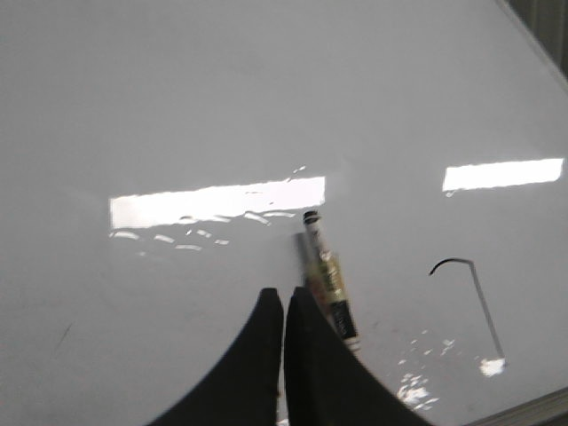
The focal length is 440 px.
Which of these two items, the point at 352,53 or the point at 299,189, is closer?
the point at 299,189

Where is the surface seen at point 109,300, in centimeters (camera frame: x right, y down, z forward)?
(-12.2, 7.3, 30.7)

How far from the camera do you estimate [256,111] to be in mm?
436

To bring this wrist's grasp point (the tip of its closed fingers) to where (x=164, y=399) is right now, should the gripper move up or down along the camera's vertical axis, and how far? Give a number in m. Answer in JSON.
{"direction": "down", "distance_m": 0.101}

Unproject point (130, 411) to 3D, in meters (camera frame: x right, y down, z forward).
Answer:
(-0.097, 0.136, 0.279)

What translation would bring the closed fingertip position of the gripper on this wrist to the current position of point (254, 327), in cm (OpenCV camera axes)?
(-0.6, -0.6, -2.5)

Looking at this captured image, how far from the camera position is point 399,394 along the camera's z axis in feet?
1.124

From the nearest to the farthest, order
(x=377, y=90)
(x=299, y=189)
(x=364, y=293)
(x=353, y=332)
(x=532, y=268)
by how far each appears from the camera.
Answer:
(x=353, y=332)
(x=364, y=293)
(x=299, y=189)
(x=532, y=268)
(x=377, y=90)

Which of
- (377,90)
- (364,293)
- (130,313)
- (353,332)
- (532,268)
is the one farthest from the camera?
(377,90)

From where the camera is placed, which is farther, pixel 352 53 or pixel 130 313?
pixel 352 53

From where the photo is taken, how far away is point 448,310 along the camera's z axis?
39.4 centimetres

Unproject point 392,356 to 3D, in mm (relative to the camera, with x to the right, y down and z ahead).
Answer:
(87, 130, 356)

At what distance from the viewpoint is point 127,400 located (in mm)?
281

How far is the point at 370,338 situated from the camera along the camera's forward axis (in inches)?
14.08

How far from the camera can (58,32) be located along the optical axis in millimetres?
402

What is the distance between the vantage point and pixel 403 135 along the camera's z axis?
48.7cm

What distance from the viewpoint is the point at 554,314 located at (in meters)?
0.428

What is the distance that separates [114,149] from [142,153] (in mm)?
22

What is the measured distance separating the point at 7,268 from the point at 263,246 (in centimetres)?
18.2

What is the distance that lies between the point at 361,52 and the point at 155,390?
421 mm

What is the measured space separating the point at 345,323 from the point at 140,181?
19.8cm

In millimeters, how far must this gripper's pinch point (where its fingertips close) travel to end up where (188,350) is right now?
217

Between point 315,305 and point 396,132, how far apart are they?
414 mm

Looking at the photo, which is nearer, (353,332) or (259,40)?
(353,332)

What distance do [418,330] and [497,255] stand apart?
133 mm

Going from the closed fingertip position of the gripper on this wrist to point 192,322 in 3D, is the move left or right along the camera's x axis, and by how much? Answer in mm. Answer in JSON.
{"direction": "left", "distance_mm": 66}

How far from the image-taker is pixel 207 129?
0.406m
